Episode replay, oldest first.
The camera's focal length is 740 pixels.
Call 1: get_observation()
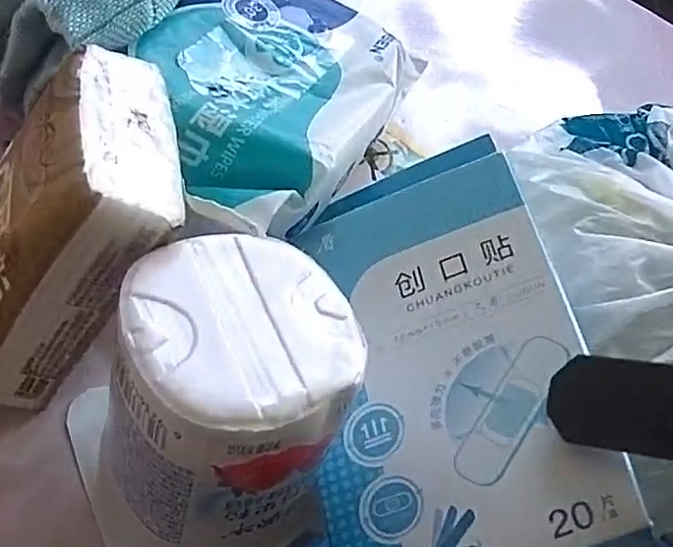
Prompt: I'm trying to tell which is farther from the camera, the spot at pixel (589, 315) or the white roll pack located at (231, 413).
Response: The spot at pixel (589, 315) is deeper.

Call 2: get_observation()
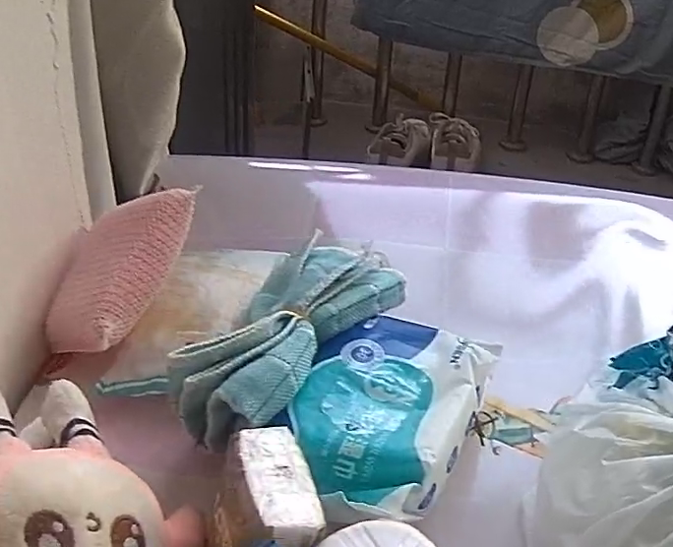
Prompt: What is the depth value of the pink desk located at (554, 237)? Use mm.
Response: Roughly 505 mm.

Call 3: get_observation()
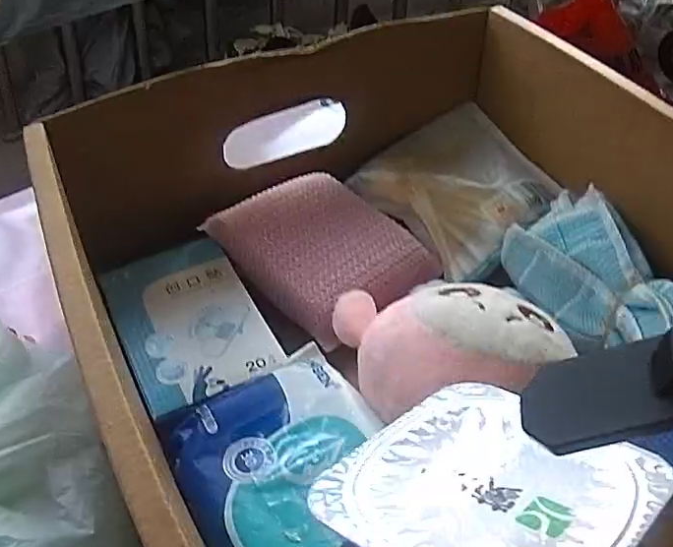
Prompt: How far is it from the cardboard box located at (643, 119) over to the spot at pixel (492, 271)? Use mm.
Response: Roughly 113 mm in a straight line.

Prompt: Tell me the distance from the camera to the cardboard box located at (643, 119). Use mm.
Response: It's about 340 mm away.

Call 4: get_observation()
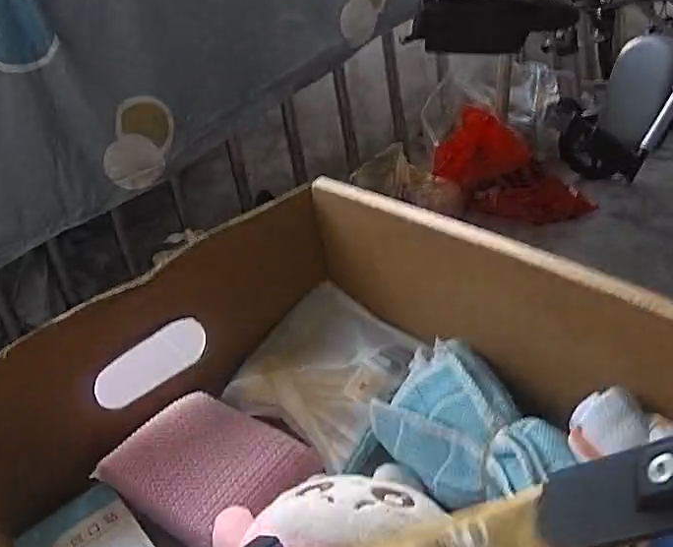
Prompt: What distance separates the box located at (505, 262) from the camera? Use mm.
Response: About 328 mm.

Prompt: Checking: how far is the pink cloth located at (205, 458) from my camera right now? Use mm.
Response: About 379 mm.

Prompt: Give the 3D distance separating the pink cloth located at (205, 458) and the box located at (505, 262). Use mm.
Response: Just about 187 mm.

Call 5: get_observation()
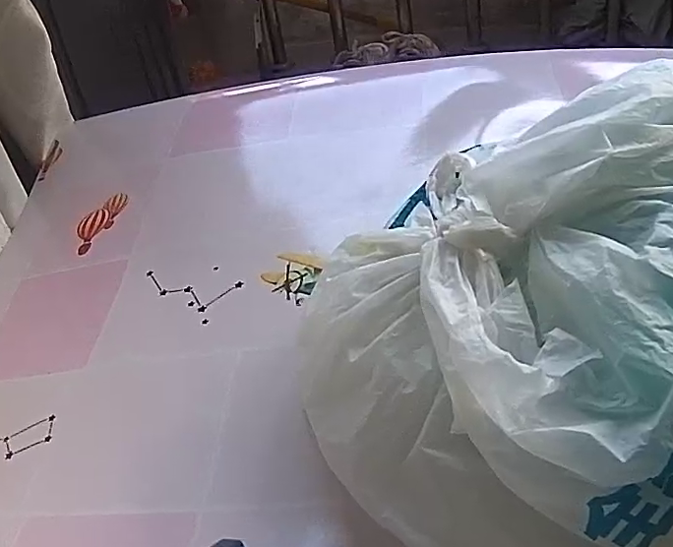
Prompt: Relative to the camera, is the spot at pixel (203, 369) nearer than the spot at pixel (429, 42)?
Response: Yep.

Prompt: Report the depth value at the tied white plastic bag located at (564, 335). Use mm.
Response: It's about 241 mm away.

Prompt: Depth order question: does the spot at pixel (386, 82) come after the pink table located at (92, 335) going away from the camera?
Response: Yep.

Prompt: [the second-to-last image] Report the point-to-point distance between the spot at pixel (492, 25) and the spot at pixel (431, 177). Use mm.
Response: 418 mm

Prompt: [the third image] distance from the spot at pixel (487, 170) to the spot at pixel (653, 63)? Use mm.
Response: Best guess: 1352 mm.

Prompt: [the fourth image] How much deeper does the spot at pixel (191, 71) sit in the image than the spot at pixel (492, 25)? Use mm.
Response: The spot at pixel (191, 71) sits 201 mm further back.

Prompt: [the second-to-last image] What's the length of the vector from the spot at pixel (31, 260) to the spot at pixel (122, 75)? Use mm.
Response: They're about 407 mm apart.

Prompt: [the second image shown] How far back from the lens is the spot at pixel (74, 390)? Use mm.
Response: The depth is 320 mm.

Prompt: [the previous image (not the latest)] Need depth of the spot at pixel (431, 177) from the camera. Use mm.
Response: That's 1573 mm.

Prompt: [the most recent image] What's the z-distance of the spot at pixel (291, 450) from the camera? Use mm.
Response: It's roughly 329 mm from the lens.

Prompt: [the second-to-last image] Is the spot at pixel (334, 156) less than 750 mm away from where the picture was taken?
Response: Nope.

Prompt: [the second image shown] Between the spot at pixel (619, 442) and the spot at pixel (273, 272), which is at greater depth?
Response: The spot at pixel (273, 272) is deeper.

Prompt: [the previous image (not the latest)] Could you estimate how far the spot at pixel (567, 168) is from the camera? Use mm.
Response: 1637 mm or so.

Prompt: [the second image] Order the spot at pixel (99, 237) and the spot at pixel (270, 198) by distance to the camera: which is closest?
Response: The spot at pixel (99, 237), I think.

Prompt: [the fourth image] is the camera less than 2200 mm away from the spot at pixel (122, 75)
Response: Yep.

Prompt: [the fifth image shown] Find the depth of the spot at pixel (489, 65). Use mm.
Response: Its depth is about 571 mm.

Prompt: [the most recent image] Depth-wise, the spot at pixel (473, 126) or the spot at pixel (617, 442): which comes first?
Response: Should be the spot at pixel (617, 442).

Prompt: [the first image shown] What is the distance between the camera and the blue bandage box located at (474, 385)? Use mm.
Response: Close to 157 mm.

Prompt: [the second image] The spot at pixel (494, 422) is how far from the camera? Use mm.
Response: Roughly 368 mm from the viewpoint.

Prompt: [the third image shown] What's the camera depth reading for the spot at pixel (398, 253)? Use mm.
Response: It's 383 mm away.

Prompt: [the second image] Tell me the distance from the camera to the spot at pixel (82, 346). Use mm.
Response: Looks like 381 mm.

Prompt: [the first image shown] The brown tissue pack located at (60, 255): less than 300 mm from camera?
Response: Yep.

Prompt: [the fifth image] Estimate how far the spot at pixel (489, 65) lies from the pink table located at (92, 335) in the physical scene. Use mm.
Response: About 364 mm, straight-line.

